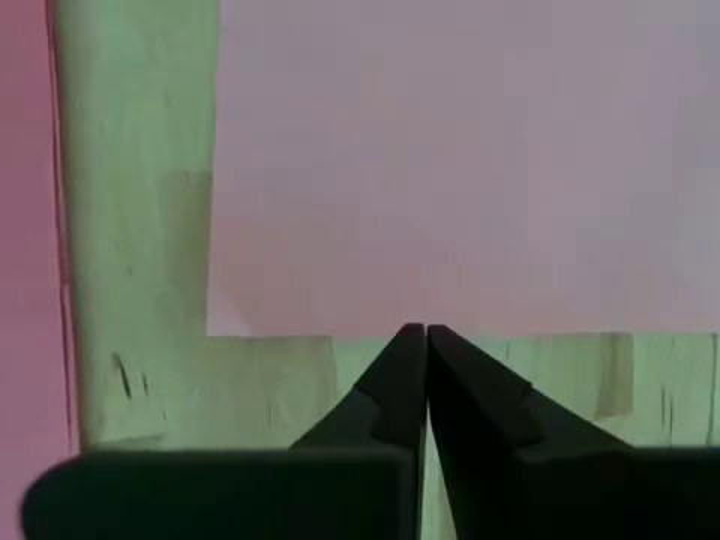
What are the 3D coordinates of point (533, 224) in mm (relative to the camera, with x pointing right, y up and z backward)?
(66, 17, -182)

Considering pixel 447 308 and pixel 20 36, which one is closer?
pixel 20 36

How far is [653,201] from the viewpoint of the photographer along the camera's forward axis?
0.630ft

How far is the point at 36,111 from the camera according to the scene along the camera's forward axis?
0.142 meters

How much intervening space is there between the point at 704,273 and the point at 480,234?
108mm

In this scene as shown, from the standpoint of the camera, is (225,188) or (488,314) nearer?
(225,188)

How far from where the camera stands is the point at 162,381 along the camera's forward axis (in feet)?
0.521

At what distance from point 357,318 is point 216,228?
56 mm

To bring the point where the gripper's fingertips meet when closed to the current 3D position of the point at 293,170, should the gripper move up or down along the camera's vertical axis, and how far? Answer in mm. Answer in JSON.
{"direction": "up", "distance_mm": 51}

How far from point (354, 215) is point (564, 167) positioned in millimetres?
83

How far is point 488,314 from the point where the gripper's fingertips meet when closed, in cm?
8.1

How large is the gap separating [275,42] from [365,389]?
0.404ft

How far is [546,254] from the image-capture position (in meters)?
0.184

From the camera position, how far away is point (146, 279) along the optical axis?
154 mm

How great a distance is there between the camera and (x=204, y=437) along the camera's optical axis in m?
0.164

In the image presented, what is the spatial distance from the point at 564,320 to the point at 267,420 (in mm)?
119

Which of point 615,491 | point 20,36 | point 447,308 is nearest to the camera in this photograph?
point 615,491

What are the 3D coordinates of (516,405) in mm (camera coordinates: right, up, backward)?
(22, -19, -68)

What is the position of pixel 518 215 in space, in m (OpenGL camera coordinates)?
(0.059, 0.020, -0.180)

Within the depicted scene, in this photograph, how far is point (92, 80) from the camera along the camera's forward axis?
5.68 inches

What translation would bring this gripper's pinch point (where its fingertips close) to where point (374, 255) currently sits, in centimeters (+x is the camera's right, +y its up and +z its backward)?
(-1.0, 2.4, -6.1)

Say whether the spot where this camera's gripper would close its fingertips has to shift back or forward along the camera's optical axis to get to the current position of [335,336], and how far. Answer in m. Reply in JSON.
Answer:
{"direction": "forward", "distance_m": 0.061}

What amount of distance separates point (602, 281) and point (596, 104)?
6.9 cm

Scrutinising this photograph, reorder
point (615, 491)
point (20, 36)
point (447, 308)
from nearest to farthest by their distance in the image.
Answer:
point (615, 491)
point (20, 36)
point (447, 308)

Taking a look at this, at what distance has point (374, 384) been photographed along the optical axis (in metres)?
0.075

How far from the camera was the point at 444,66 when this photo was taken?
0.167 m

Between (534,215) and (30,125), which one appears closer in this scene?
(30,125)
